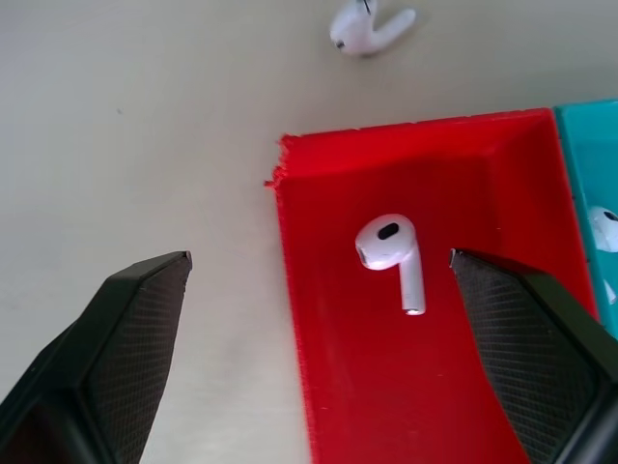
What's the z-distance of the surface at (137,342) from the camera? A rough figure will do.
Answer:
That's 7 cm.
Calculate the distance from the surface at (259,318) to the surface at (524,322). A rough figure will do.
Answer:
My estimate is 10 cm.
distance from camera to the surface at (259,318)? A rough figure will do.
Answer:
It's roughly 15 cm from the lens.
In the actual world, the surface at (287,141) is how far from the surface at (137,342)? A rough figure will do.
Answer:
About 9 cm apart.
